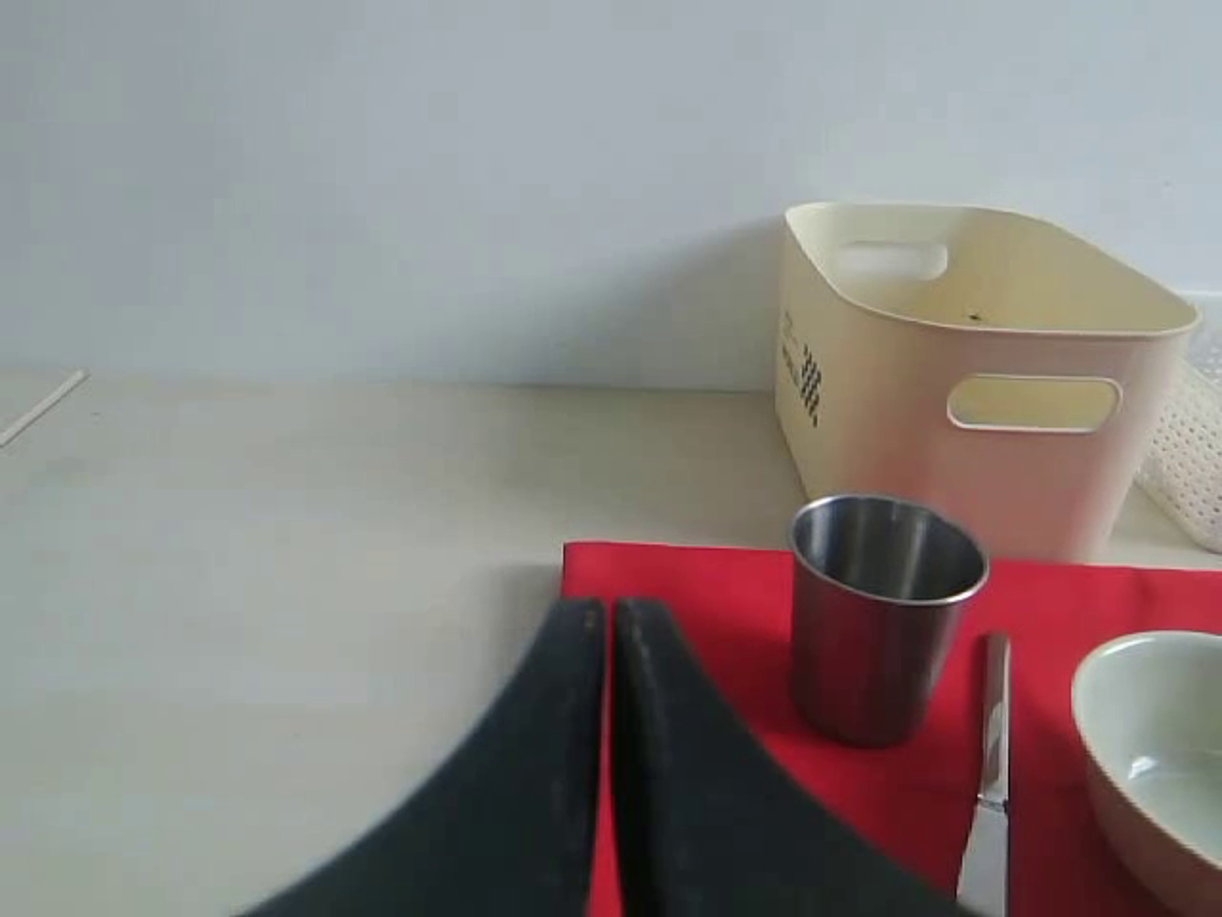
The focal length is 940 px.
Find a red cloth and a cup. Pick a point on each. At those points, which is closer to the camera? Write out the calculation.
Red cloth: at (909, 793), depth ≈ 36.4 cm
Cup: at (888, 572), depth ≈ 42.1 cm
Depths: 36.4 < 42.1
Closer to the camera: red cloth
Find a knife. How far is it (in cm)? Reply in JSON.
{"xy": [986, 854], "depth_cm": 33.4}
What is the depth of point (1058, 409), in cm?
51.9
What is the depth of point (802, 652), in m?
0.39
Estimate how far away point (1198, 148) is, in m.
0.64
